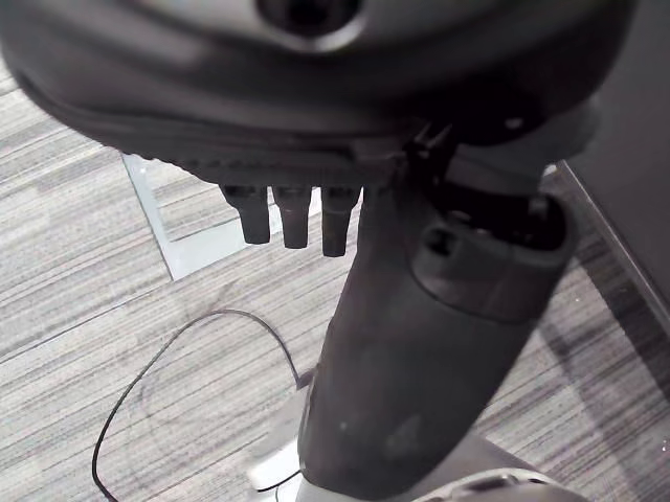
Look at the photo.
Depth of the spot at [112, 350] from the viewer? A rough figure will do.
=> 0.60 m
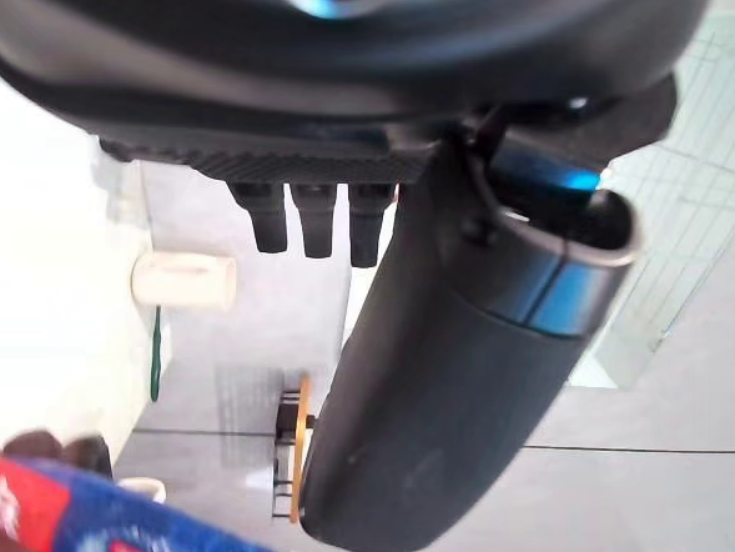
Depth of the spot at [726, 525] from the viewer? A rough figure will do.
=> 1.05 m
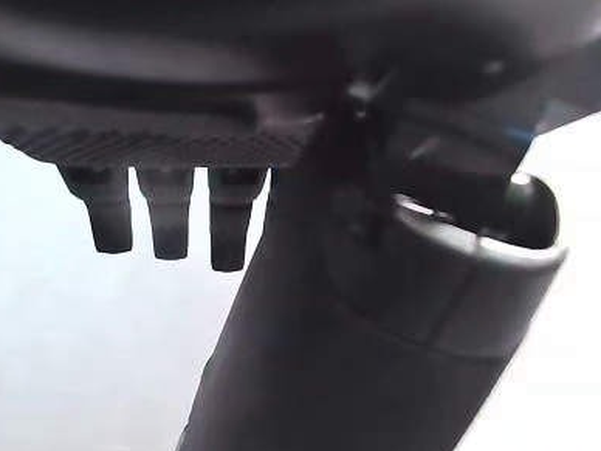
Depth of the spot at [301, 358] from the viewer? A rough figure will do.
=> 0.07 m
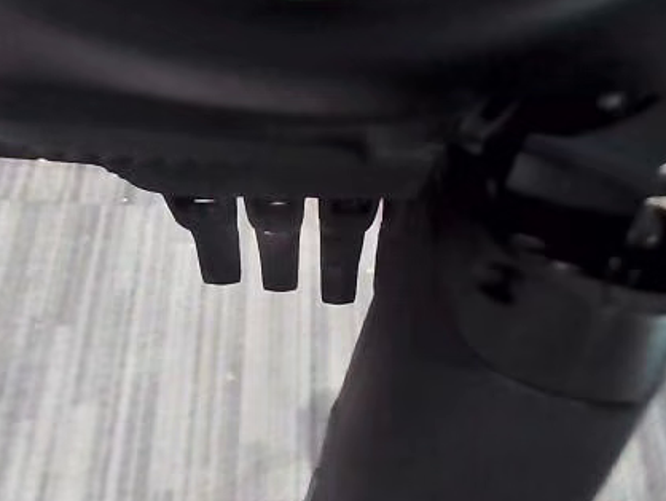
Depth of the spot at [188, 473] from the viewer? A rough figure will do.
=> 0.60 m
